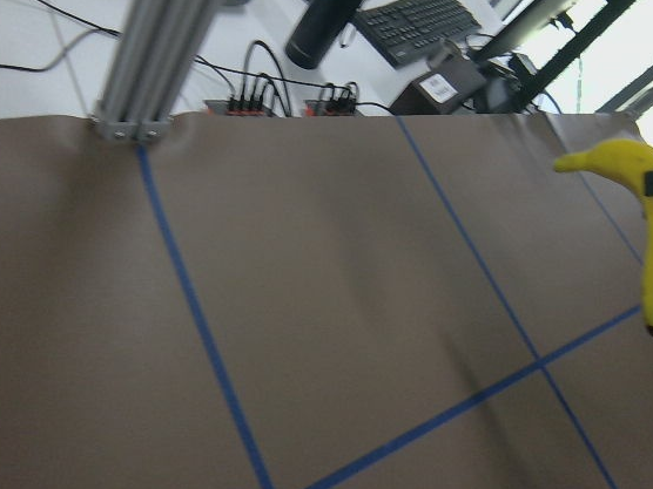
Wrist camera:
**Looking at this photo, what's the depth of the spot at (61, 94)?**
That's 64.9cm.

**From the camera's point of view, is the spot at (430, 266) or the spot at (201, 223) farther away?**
That would be the spot at (430, 266).

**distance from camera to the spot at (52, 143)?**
48.7cm or so.

